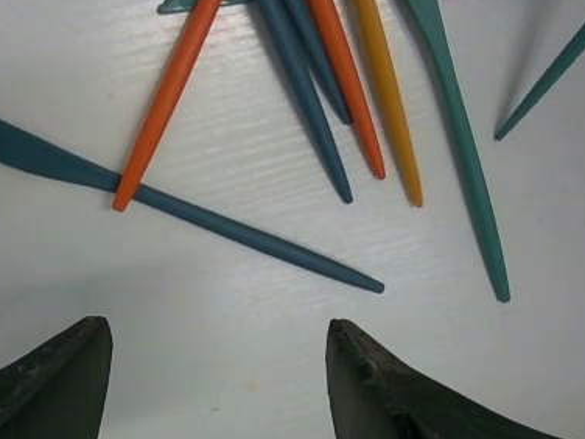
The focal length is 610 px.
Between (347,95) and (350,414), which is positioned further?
(347,95)

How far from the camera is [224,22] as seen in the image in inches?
8.84

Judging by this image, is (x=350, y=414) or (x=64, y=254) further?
(x=64, y=254)

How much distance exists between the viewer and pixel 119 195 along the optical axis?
218mm

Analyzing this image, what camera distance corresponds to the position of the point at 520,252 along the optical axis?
28.7cm

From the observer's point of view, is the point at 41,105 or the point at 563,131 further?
the point at 563,131

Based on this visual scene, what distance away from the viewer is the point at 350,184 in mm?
254

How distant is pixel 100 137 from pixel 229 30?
6.1 centimetres

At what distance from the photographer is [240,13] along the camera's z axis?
22.5 centimetres

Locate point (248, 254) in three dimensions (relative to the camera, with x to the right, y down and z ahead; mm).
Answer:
(-18, 14, 247)

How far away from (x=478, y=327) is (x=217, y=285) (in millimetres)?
128

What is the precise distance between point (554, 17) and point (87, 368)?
0.236 metres

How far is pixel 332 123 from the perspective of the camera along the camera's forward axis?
0.246 meters

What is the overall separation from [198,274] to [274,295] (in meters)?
0.034

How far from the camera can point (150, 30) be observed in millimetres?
217

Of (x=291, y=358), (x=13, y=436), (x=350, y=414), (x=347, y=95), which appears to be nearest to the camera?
(x=13, y=436)

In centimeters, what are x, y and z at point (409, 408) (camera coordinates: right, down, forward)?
(1.7, 2.7, 8.7)

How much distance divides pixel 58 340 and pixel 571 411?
28.7 cm

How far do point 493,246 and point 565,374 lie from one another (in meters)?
0.088

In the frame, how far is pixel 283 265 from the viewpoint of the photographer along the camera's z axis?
252 millimetres

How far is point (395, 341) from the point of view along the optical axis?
0.911ft

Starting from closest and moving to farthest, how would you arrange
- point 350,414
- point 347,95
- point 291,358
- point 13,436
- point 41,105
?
point 13,436
point 350,414
point 41,105
point 347,95
point 291,358

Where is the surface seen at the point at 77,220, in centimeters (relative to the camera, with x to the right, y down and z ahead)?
(-8.1, 0.0, 22.3)
